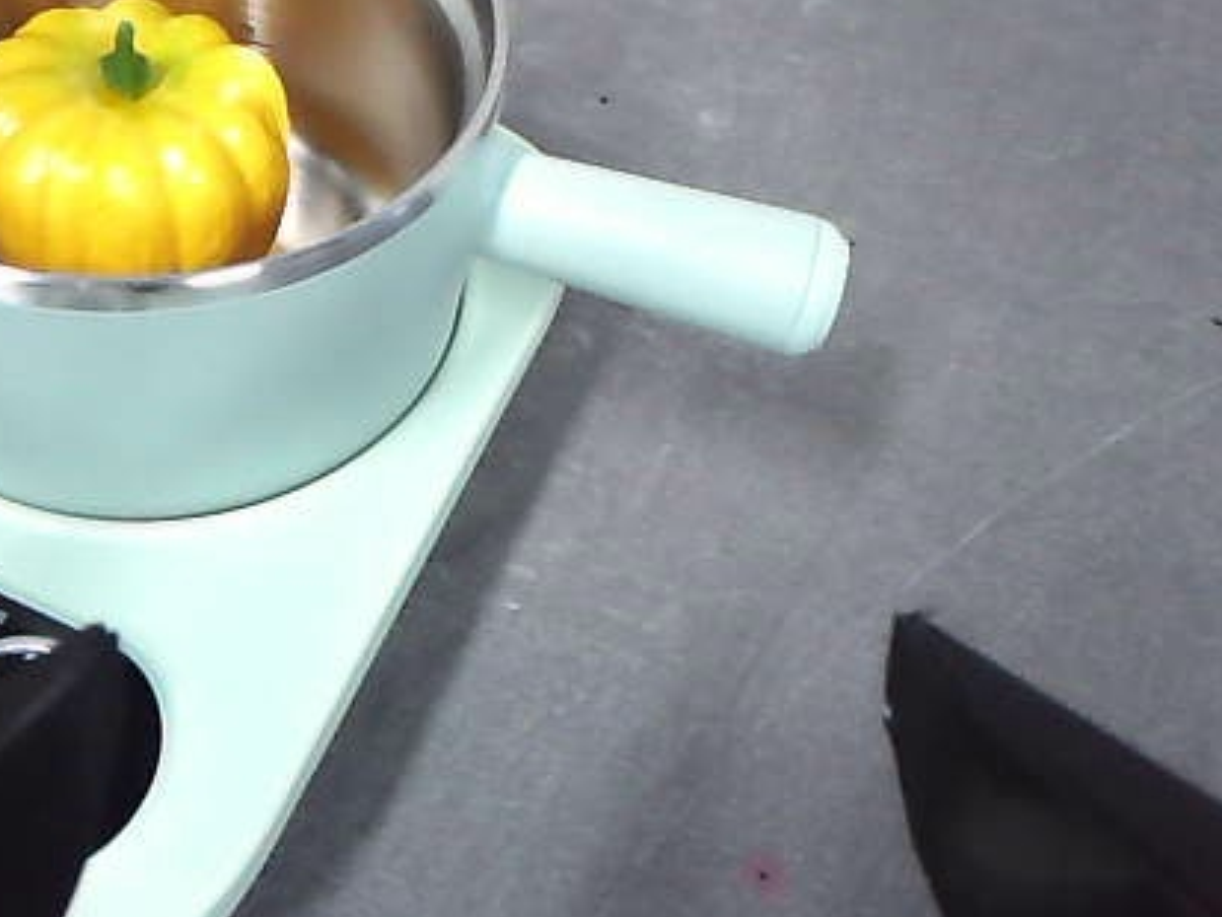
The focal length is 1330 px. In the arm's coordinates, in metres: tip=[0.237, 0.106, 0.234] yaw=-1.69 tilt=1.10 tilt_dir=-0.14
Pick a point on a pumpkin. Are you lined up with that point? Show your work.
Pumpkin: pixel (119, 134)
Where the gripper would land, going straight down: below the picture
Error right in the picture ≈ -0.082 m
Error up in the picture ≈ 0.174 m
Picture right, in the arm's axes = (cos(yaw), sin(yaw)) = (cos(-1.69), sin(-1.69)) = (-0.119, -0.993)
Picture up, in the arm's axes = (-sin(yaw), cos(yaw)) = (0.993, -0.119)
Move = error right × picture right + error up × picture up = -0.082 × (-0.119, -0.993) + 0.174 × (0.993, -0.119) = (0.183, 0.061) m
Goal = tip + move = (0.237, 0.106) + (0.183, 0.061) = (0.420, 0.167) m
Distance to move = √(0.183² + 0.061²) = 0.193 m
Lined up (within 0.02 m)? 0.193 ≥ 0.02, so no
